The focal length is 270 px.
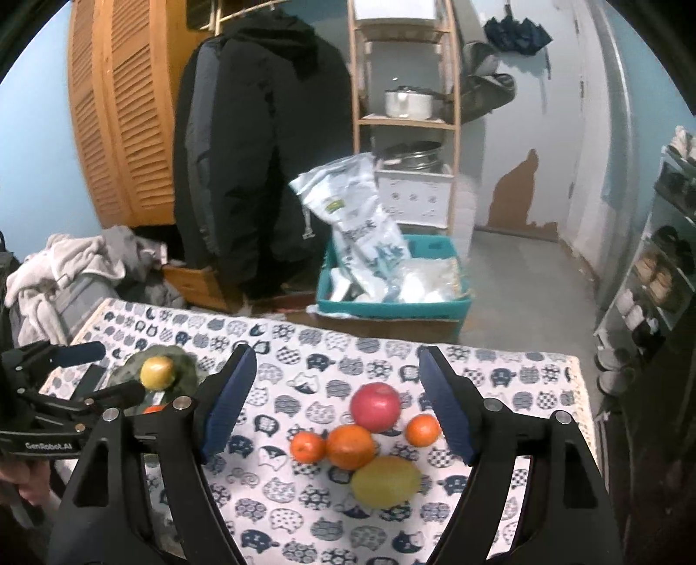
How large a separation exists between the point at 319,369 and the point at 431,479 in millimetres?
249

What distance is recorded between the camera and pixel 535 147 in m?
1.090

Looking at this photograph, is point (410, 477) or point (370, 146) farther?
point (370, 146)

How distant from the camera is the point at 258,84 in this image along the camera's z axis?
19.51 inches

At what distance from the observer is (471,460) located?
56mm

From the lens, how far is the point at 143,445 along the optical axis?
0.057 m

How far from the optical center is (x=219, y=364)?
1.450ft

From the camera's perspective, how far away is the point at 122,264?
0.696m

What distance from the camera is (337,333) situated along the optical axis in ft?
1.502

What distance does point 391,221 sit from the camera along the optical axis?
69.7 cm

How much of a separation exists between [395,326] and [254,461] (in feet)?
1.345

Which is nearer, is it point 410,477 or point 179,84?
point 410,477

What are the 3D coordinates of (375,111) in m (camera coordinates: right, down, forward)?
(0.145, -0.629, 0.847)

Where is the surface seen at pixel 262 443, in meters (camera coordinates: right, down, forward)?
(-0.105, 0.228, 0.319)

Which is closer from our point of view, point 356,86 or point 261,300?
point 356,86

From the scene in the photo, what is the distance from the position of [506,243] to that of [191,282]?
5.527ft

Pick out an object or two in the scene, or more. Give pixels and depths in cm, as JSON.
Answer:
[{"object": "red apple", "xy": [375, 406], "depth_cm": 31.6}, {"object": "yellow-green fruit", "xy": [385, 480], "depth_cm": 23.9}]

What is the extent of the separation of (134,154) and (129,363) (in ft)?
2.428
